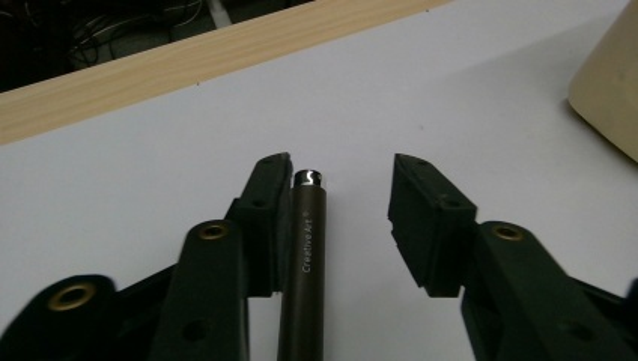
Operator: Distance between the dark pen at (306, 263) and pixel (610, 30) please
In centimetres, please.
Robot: 19.6 centimetres.
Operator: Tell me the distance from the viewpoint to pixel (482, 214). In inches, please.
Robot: 6.8 inches.
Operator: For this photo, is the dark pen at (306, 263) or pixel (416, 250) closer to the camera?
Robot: Pixel (416, 250).
